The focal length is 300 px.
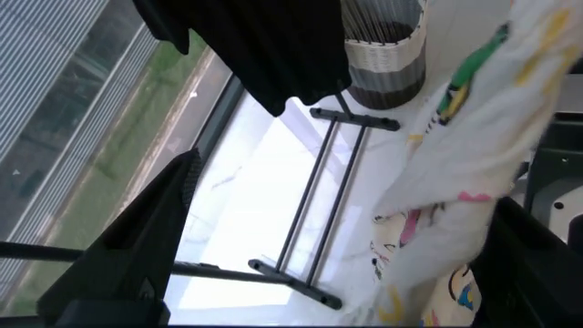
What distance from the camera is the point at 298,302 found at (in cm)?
126.4
